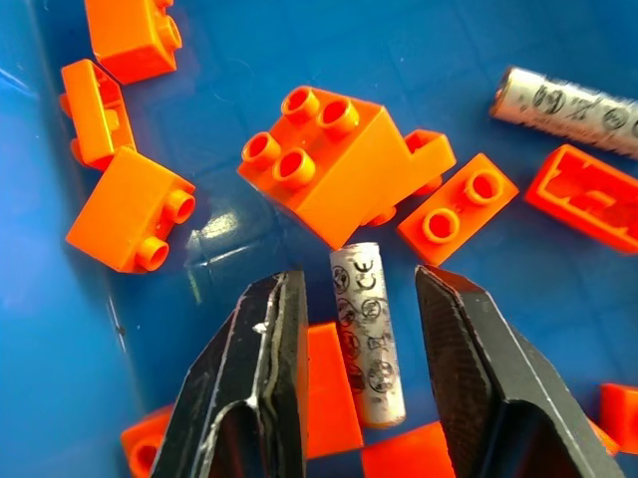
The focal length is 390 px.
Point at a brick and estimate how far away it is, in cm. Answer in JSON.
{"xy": [329, 169], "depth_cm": 8.8}
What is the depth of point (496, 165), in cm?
11.3
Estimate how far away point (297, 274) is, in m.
0.092
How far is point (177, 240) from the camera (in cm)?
11.8
